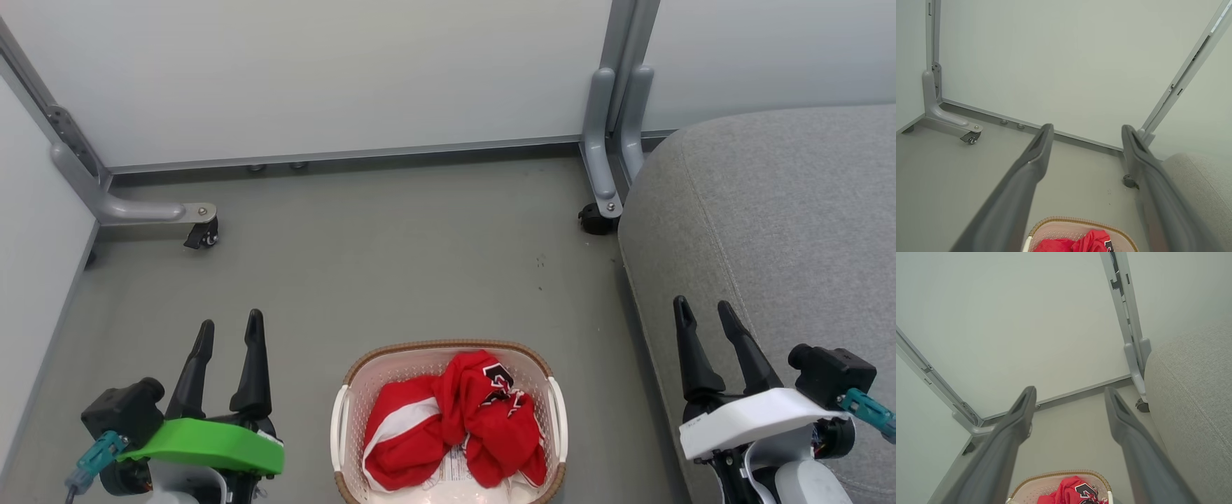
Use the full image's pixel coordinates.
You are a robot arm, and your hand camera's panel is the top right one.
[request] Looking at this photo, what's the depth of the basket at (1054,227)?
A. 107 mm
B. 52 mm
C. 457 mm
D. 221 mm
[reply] C. 457 mm
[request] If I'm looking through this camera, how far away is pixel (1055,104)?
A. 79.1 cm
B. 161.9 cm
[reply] A. 79.1 cm
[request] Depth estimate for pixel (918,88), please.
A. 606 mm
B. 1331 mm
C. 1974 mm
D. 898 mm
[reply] A. 606 mm
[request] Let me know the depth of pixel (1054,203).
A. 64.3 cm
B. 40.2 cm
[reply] A. 64.3 cm
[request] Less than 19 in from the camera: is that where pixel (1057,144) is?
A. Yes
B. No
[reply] B. No
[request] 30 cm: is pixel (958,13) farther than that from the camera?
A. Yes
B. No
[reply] A. Yes
